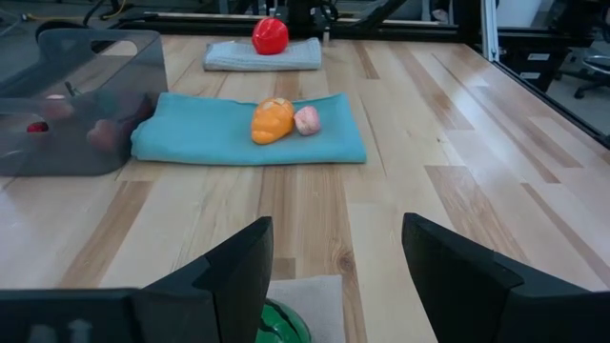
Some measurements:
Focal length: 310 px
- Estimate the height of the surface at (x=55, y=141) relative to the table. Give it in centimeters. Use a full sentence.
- The surface at (x=55, y=141) is 3.9 centimeters above the table.
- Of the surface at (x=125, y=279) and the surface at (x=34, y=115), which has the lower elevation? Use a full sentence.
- The one that's lower is the surface at (x=125, y=279).
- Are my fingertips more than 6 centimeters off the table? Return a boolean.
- True
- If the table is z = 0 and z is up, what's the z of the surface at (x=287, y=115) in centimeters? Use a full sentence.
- Relative to the table, the height of the surface at (x=287, y=115) is 3.1 centimeters.
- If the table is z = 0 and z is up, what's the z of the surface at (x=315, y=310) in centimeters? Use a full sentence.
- Relative to the table, the height of the surface at (x=315, y=310) is 2.3 centimeters.
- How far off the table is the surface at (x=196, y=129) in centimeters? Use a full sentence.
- Measured up from the table, the surface at (x=196, y=129) is at 1.5 centimeters.
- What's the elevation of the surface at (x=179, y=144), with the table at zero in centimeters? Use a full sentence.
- The surface at (x=179, y=144) is 1.6 centimeters above the table.
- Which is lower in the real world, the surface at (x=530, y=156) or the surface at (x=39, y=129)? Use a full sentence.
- Of the surface at (x=530, y=156) and the surface at (x=39, y=129), the surface at (x=530, y=156) is lower.
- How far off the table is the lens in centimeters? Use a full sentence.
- The camera is 19.5 centimeters above the table.
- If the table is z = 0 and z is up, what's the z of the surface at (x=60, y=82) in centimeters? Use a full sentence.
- The surface at (x=60, y=82) is 2.5 centimeters above the table.
